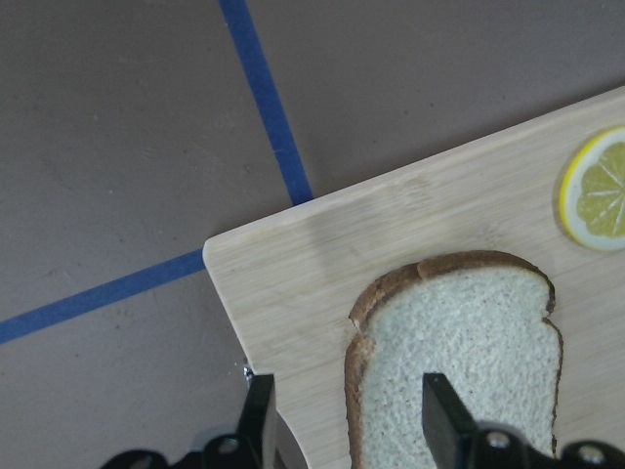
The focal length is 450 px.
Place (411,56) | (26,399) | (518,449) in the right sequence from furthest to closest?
1. (26,399)
2. (411,56)
3. (518,449)

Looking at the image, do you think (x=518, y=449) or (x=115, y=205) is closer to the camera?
(x=518, y=449)

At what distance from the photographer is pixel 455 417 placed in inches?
4.87

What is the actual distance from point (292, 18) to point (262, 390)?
141mm

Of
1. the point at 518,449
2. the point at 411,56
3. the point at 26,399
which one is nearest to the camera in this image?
the point at 518,449

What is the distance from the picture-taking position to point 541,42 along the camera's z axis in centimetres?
19.8

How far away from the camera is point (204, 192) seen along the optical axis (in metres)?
0.20

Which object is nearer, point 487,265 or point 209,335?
point 487,265

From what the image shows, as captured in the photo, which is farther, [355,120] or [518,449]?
[355,120]

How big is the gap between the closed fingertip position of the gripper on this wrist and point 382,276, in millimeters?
64

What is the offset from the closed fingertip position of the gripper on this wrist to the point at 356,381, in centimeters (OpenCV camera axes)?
(0.8, 1.0, 4.8)

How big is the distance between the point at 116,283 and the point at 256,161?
8.4 centimetres

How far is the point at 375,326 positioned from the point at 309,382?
0.05 m

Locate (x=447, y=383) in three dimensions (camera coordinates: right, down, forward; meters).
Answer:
(0.042, 0.047, 0.145)

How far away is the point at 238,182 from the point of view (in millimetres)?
199

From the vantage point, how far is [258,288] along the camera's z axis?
19.9cm

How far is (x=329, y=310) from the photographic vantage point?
0.21m

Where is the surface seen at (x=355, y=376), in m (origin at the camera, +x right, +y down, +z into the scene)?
(0.019, 0.065, 0.208)

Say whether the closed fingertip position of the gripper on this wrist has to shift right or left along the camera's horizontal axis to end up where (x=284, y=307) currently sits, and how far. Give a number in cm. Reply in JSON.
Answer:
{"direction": "left", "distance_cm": 2.5}

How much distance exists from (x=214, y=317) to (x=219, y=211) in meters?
0.05

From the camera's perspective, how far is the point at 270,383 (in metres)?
0.15

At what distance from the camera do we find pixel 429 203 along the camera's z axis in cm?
19.9

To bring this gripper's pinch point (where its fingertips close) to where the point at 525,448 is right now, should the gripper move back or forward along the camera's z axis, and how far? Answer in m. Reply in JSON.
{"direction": "back", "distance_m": 0.053}

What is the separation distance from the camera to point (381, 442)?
0.22 meters

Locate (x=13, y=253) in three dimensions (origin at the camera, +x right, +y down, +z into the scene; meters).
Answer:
(-0.130, 0.008, 0.195)

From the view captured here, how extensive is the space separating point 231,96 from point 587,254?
18.0 centimetres

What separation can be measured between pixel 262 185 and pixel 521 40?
12.9 centimetres
